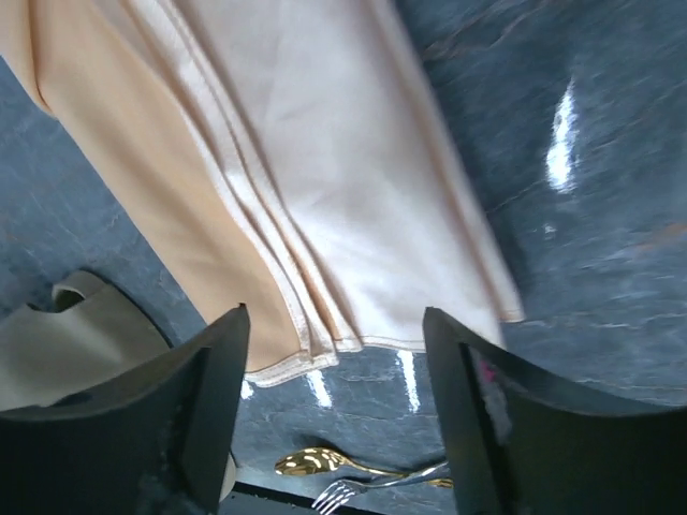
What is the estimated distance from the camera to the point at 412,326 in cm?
20.7

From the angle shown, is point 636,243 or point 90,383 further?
point 90,383

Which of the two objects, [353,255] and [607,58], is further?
[353,255]

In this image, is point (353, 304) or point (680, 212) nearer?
point (680, 212)

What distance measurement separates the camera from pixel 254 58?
164 millimetres

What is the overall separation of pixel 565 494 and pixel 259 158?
0.164 m

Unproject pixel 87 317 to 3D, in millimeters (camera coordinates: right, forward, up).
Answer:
(-166, 273, -38)

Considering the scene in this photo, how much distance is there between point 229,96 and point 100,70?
60 millimetres

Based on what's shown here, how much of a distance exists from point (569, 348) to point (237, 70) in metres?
0.194

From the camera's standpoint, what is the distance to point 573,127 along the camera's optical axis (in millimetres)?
144

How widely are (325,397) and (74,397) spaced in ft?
0.735

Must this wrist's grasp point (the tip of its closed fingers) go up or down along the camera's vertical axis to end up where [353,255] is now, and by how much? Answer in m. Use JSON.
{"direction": "up", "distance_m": 0.022}

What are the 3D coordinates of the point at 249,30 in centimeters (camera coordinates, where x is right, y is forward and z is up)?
(-3.5, 15.9, 8.7)

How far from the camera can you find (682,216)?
0.490 feet

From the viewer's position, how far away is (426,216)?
0.574ft

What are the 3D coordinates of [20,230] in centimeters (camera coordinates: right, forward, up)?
(-22.2, 28.7, 2.0)

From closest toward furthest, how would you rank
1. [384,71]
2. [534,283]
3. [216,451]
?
[216,451]
[384,71]
[534,283]

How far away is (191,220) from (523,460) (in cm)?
19.2

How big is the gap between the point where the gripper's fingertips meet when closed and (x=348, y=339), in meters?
0.086

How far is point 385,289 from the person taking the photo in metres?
0.207

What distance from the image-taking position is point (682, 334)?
0.176 metres

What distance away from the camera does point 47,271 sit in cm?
30.7

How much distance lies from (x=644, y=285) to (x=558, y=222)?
45 millimetres

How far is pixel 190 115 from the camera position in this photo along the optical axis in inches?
7.18

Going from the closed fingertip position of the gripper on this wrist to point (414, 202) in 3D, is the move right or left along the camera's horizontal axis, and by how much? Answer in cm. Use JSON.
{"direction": "right", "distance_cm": 3.2}

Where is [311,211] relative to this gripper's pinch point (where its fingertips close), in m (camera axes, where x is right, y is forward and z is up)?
(-0.012, 0.044, 0.042)

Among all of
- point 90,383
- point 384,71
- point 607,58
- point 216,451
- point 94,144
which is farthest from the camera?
point 90,383
